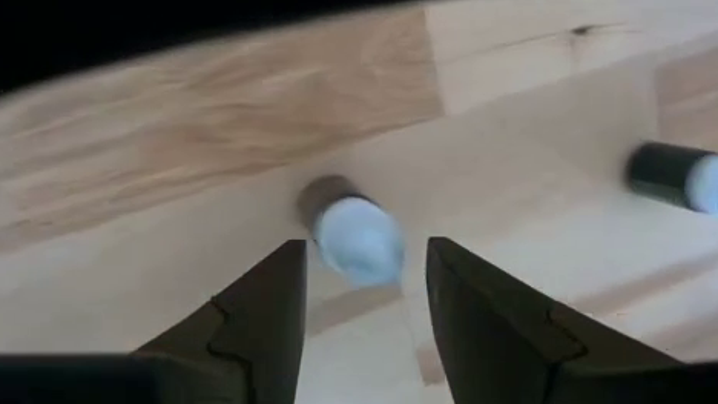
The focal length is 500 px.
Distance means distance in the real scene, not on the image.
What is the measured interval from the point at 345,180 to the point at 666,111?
0.359 ft

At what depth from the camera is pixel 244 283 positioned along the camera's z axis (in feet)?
0.267

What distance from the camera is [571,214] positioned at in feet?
0.552

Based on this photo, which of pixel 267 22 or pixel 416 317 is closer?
pixel 267 22

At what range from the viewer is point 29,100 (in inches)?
4.58

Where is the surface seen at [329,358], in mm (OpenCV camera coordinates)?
(-10, 49, 159)

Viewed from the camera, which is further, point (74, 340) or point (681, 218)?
point (681, 218)

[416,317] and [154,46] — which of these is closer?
[154,46]

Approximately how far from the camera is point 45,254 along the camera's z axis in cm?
12.7

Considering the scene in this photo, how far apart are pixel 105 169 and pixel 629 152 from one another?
0.528 ft

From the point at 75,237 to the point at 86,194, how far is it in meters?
0.012

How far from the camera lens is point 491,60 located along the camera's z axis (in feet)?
0.479

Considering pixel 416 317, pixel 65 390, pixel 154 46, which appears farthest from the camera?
pixel 416 317

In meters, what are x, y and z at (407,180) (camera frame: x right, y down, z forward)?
(0.014, -0.007, 0.149)

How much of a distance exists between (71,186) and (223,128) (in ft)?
0.138

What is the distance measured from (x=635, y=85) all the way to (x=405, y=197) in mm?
83

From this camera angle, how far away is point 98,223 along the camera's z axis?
12.9cm

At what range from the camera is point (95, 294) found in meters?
0.134

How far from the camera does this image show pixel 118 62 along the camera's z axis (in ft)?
0.392

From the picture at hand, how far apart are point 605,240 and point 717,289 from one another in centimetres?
5.7

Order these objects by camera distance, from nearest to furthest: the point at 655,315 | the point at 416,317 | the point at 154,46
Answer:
the point at 154,46
the point at 416,317
the point at 655,315

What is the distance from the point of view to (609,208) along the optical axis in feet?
0.563

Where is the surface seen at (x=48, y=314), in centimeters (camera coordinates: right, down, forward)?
(-8.5, 3.1, 13.2)
